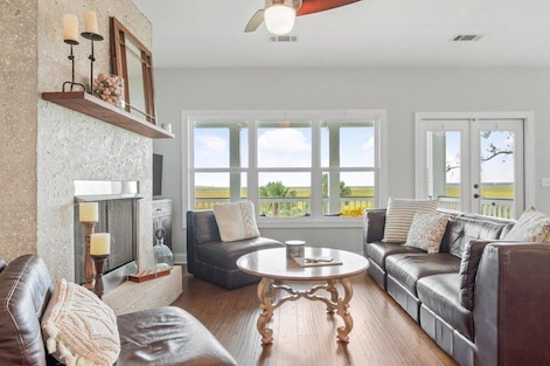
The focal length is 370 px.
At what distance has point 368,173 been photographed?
538 cm

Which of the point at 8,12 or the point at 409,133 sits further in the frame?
the point at 409,133

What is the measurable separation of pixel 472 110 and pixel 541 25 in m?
1.56

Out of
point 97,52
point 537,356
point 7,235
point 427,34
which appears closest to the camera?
point 537,356

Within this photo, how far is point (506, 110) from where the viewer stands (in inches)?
205

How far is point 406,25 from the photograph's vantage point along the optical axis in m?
3.84

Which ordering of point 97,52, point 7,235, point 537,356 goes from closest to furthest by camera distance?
point 537,356 → point 7,235 → point 97,52

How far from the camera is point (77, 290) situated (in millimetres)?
1520

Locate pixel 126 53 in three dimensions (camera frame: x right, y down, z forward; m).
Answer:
(-1.28, -1.12, 3.26)

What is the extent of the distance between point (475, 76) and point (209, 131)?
12.9ft

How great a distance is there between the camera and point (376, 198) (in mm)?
5342

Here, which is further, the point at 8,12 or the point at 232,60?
the point at 232,60

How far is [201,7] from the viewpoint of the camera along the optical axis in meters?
3.51

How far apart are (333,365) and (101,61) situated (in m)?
2.74

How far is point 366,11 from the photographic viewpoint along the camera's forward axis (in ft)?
11.6

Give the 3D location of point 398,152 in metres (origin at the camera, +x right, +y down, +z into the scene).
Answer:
(1.80, -0.44, 5.27)

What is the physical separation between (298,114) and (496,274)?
3.90 metres

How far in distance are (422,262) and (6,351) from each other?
2.85m

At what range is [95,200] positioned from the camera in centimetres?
271

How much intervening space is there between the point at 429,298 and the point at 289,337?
3.33 feet

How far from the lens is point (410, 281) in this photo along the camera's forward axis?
9.37 feet

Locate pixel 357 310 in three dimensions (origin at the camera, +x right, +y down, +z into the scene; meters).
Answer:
(0.73, 1.12, 3.18)

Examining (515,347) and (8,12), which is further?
(8,12)
